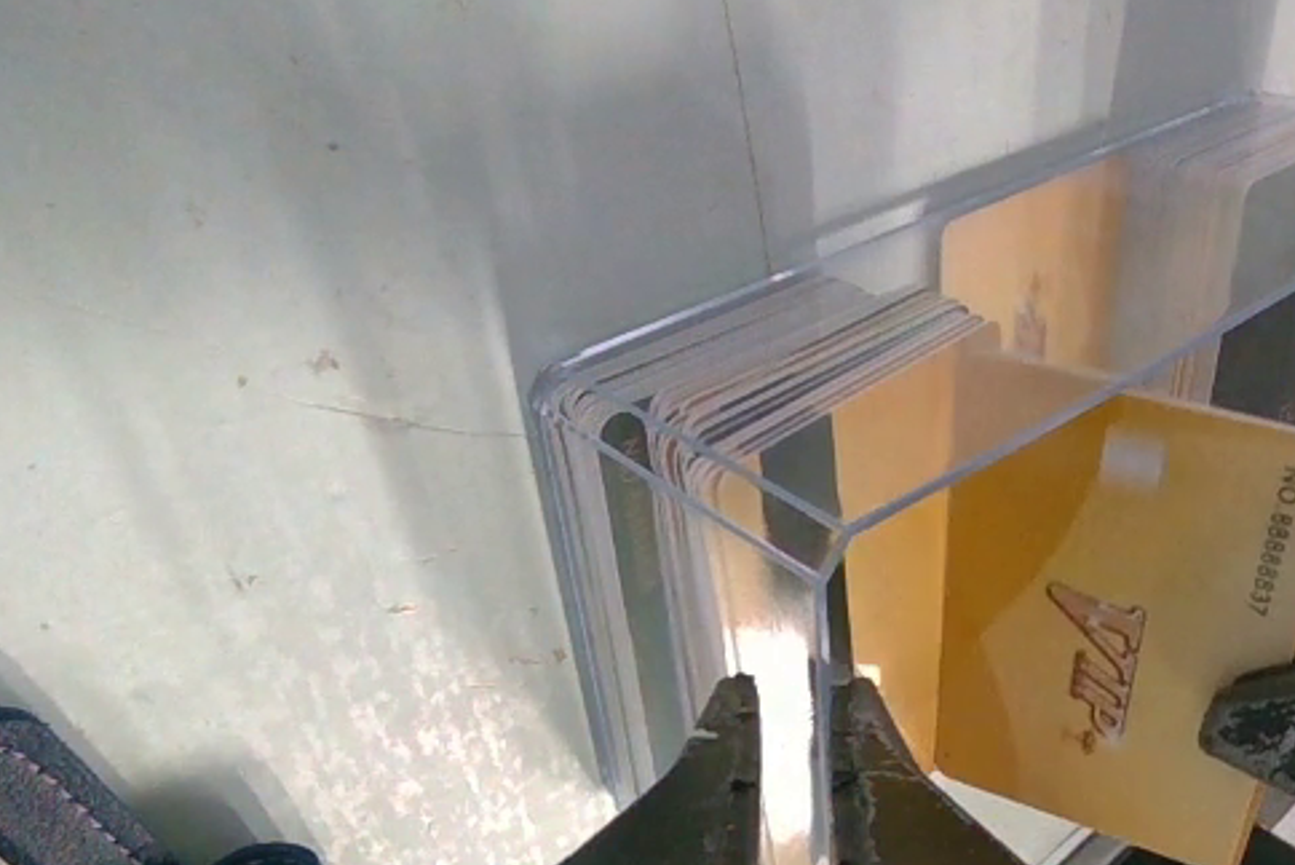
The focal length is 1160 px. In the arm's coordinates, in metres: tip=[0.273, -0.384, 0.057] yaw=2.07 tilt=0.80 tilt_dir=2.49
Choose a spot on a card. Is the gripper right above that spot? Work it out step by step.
Card: at (1149, 531)
Going straight down, the gripper lands at: (673, 617)
Error right in the picture ≈ 0.060 m
Error up in the picture ≈ 0.007 m
Picture right, in the arm's axes = (cos(yaw), sin(yaw)) = (cos(2.07), sin(2.07)) = (-0.479, 0.878)
Picture up, in the arm's axes = (-sin(yaw), cos(yaw)) = (-0.878, -0.479)
Move = error right * picture right + error up * picture up = 0.060 * (-0.479, 0.878) + 0.007 * (-0.878, -0.479) = (-0.035, 0.049) m
Goal = tip + move = (0.273, -0.384) + (-0.035, 0.049) = (0.238, -0.335) m
Distance to move = sqrt((-0.035)^2 + 0.049^2) = 0.060 m
Lined up (within 0.02 m)? 0.060 >= 0.02, so no
